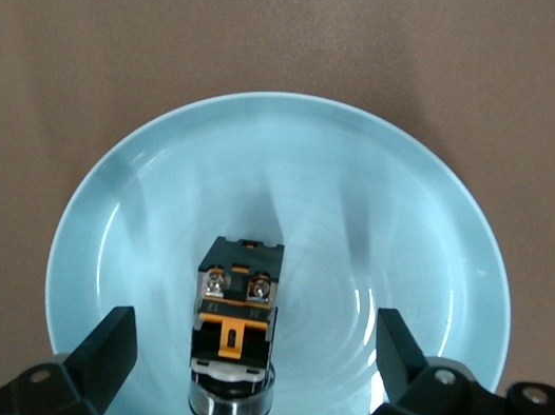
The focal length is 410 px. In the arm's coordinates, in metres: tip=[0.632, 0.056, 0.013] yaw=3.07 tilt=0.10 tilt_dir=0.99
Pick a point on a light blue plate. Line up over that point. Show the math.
Light blue plate: at (380, 229)
Going straight down, the gripper lands at: (256, 330)
Offset right in the image ≈ 0.051 m
Offset up in the image ≈ 0.038 m
Image right, in the arm's axes = (cos(yaw), sin(yaw)) = (cos(3.07), sin(3.07)) = (-0.997, 0.072)
Image up, in the arm's axes = (-sin(yaw), cos(yaw)) = (-0.072, -0.997)
Move = offset right · image right + offset up · image up = 0.051 · (-0.997, 0.072) + 0.038 · (-0.072, -0.997) = (-0.054, -0.034) m
Goal = tip + move = (0.632, 0.056) + (-0.054, -0.034) = (0.578, 0.022) m
Distance to move = √((-0.054)² + (-0.034)²) = 0.064 m
Lined up before moving (within 0.02 m)? 0.064 ≥ 0.02, so no
